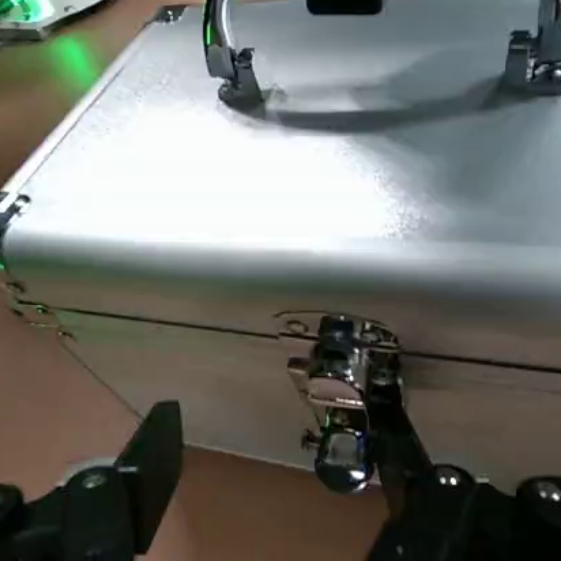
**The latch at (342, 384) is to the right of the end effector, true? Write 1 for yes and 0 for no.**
1

